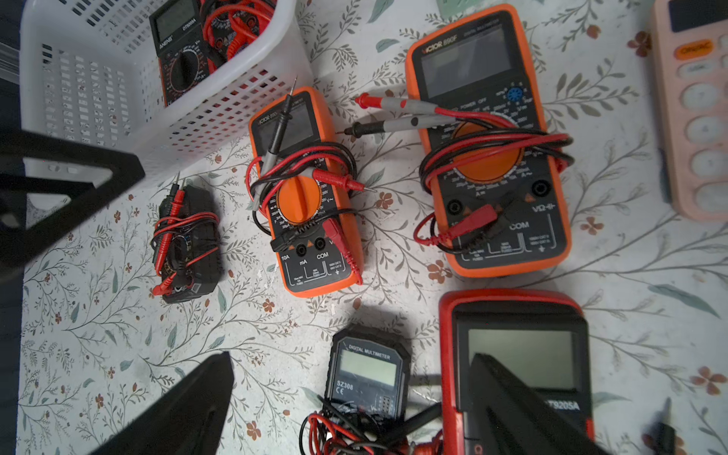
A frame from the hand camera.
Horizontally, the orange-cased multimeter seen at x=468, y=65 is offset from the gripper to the right.
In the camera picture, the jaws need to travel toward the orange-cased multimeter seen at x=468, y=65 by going up.
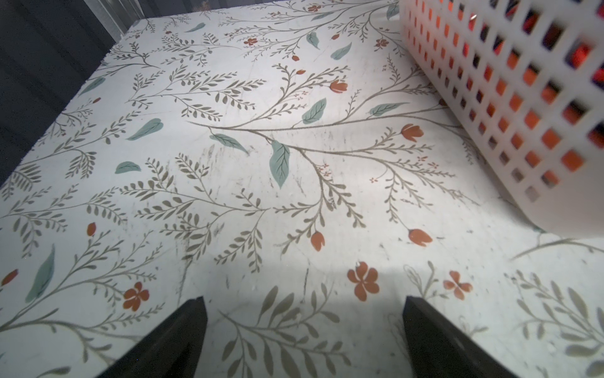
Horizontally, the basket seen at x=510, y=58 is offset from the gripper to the right.
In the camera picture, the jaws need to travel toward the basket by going up.
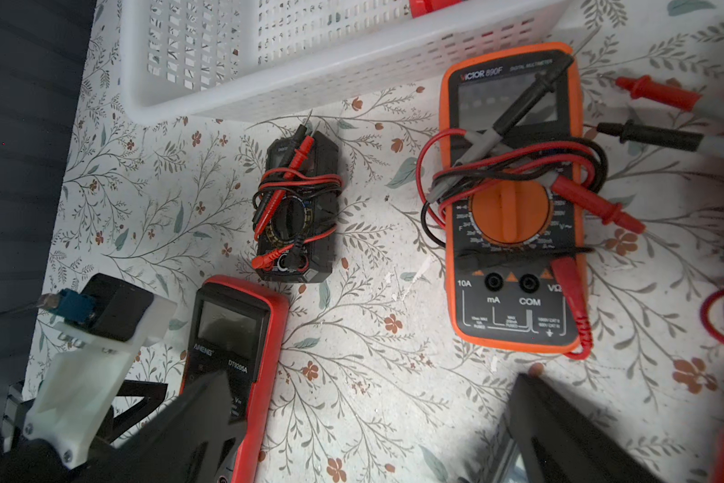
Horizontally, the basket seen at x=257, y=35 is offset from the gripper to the left.
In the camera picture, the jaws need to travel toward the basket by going up.
